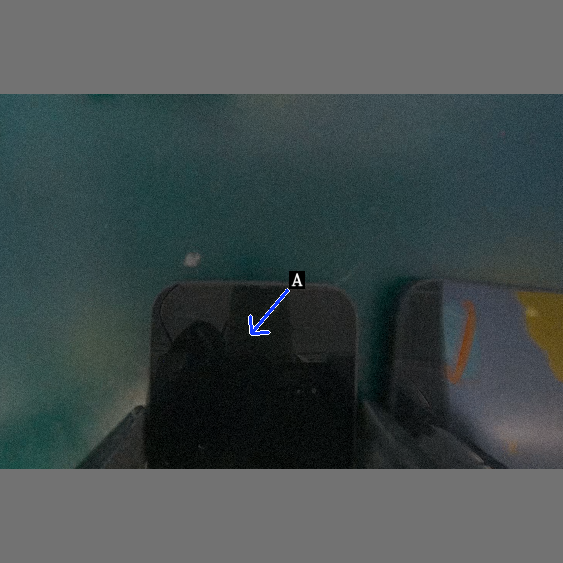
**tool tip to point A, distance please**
Roughly 3.3 cm

